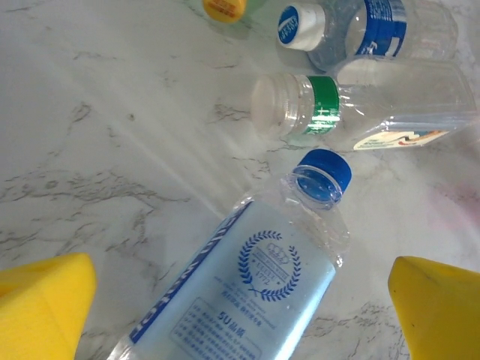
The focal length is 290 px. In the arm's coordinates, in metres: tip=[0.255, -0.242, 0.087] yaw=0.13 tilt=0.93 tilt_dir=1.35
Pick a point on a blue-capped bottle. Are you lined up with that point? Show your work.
Blue-capped bottle: at (255, 277)
Where the gripper would land if it went straight down: (217, 272)
Offset right in the image: about 0.015 m
Offset up in the image: about -0.002 m
Image right, in the arm's axes = (cos(yaw), sin(yaw)) = (cos(0.13), sin(0.13)) = (0.992, 0.130)
Image up, in the arm's axes = (-sin(yaw), cos(yaw)) = (-0.130, 0.992)
Move = offset right * image right + offset up * image up = 0.015 * (0.992, 0.130) + (-0.002) * (-0.130, 0.992) = (0.015, 0.000) m
Target = tip + move = (0.255, -0.242) + (0.015, 0.000) = (0.270, -0.242) m
Length of the move = sqrt(0.015^2 + 0.000^2) = 0.015 m
Lined up (within 0.02 m)? 0.015 < 0.02, so yes
